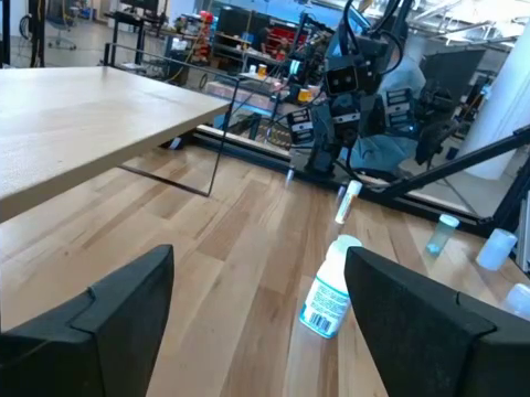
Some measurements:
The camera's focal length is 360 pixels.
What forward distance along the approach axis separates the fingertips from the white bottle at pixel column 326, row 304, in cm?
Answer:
18.2 cm
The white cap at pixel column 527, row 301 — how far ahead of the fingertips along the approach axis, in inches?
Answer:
8.8 in
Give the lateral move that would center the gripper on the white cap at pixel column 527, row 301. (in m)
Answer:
0.302 m right
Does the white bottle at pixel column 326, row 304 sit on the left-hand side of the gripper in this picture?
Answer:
no
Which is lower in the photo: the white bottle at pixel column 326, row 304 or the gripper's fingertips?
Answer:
the white bottle at pixel column 326, row 304
